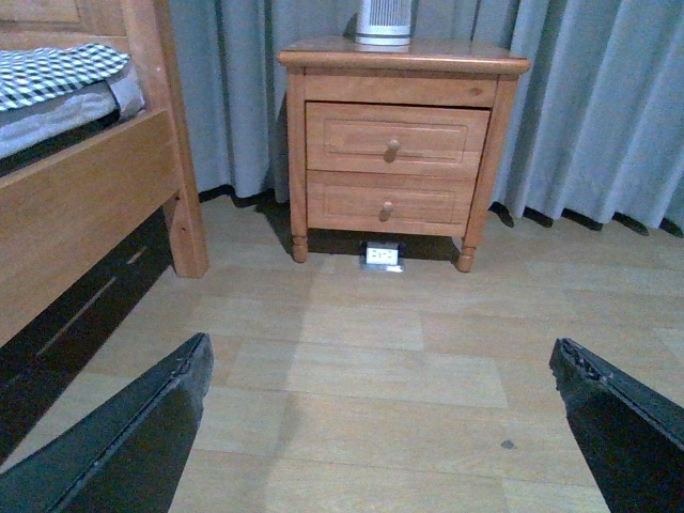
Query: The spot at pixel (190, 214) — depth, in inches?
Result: Roughly 36.0 in from the viewpoint.
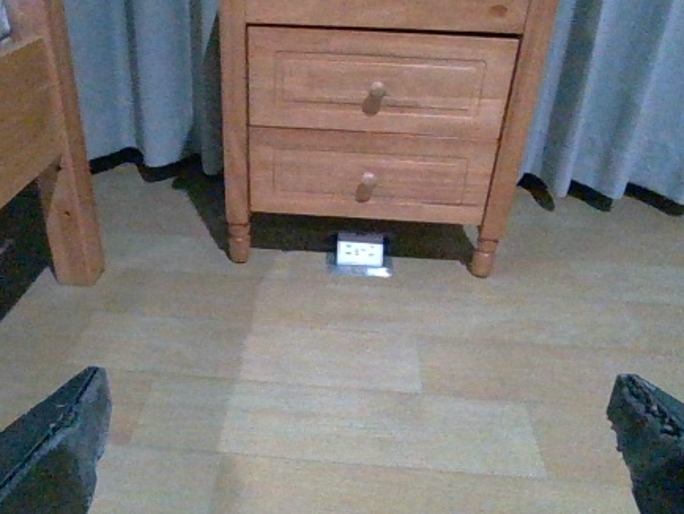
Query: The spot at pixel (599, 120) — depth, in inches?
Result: Roughly 49.2 in from the viewpoint.
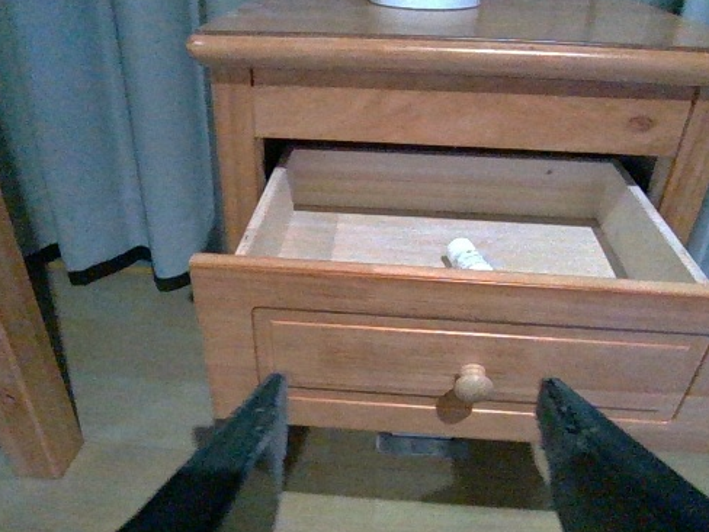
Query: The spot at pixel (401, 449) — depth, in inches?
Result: Roughly 28.3 in from the viewpoint.
